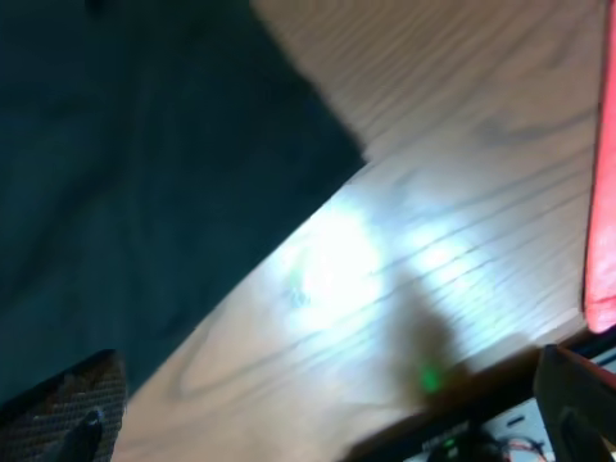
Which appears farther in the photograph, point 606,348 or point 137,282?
point 606,348

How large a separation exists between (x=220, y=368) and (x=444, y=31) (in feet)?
0.931

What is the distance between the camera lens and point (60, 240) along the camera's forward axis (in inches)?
10.79

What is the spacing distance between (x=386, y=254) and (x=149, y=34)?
195 mm

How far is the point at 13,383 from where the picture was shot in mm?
323

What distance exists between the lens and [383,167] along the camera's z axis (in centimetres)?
25.9

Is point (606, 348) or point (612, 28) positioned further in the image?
point (606, 348)

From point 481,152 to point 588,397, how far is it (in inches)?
8.13

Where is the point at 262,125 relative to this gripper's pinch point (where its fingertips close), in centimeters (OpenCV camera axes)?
(-3.1, -9.6, 14.9)

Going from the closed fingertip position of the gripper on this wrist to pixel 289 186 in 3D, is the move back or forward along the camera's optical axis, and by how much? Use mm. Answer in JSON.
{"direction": "forward", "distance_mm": 165}

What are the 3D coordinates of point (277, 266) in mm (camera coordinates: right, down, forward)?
(-21, 24, 290)

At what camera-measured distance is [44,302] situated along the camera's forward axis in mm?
293

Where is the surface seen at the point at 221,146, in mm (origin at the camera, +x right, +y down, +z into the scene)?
(-51, -50, 248)

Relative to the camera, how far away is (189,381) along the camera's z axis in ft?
1.109

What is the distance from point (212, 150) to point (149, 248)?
0.080 m

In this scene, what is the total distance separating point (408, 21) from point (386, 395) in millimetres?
282

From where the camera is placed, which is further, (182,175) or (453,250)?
(453,250)

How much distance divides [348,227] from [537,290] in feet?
0.498

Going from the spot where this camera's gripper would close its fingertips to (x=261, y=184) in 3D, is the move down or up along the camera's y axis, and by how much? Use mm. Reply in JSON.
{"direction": "up", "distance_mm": 63}

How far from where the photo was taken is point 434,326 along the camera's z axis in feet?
1.032

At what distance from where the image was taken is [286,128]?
0.245 meters

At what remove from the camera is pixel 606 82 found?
231 mm

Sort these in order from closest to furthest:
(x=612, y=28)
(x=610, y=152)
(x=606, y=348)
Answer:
(x=612, y=28) < (x=610, y=152) < (x=606, y=348)

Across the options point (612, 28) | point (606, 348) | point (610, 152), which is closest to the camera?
point (612, 28)

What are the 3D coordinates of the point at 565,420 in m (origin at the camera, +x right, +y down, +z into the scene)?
(0.051, 0.037, 0.079)

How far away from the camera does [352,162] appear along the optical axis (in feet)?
0.844

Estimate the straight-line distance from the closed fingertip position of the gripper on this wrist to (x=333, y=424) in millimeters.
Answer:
298
